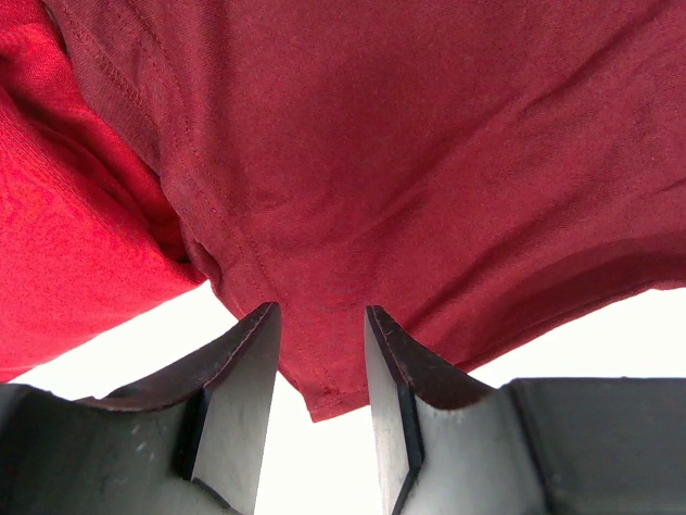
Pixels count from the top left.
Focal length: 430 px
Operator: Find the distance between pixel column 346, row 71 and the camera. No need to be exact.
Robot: About 16 cm.
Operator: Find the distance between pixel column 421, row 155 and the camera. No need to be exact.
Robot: About 17 cm.
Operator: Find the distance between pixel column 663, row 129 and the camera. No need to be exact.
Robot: About 16 cm.
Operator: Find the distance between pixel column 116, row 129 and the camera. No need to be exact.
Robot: About 16 cm.
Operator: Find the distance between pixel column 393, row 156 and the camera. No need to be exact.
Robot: About 17 cm.
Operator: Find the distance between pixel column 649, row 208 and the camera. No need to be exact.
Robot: About 18 cm.
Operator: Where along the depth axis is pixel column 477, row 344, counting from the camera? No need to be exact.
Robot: Roughly 21 cm.
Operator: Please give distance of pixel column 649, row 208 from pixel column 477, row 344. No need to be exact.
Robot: Looks like 10 cm.
